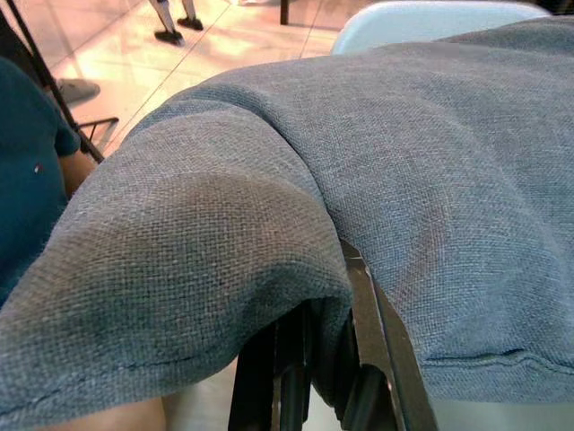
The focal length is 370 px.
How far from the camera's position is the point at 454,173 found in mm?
103

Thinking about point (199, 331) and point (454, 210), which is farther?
point (454, 210)

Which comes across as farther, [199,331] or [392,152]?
[392,152]

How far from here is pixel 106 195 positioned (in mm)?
72

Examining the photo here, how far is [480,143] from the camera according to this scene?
11.6 cm

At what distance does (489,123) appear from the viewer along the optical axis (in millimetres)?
121

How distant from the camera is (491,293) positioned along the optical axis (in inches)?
3.68

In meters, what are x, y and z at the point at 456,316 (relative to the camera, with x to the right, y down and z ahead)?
(0.040, 0.025, 0.090)

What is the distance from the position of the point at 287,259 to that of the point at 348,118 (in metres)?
0.073

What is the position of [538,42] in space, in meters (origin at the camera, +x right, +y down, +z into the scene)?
(0.115, -0.080, 0.172)

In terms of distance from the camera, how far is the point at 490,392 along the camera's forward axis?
0.325 feet

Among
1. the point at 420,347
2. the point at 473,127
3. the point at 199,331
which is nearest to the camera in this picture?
the point at 199,331

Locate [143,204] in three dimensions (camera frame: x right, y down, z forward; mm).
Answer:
(-26, -2, 64)

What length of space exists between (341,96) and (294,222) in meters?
0.077

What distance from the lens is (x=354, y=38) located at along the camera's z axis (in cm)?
38.8

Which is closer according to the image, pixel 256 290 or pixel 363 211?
pixel 256 290

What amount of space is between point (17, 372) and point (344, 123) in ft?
0.333

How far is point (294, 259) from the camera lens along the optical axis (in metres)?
0.063

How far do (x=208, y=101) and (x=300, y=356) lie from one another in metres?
0.100

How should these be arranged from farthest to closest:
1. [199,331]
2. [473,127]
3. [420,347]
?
[473,127], [420,347], [199,331]

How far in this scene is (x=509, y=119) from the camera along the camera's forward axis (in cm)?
12.2

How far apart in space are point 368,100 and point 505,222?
0.194 feet

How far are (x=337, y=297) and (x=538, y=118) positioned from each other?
0.103m
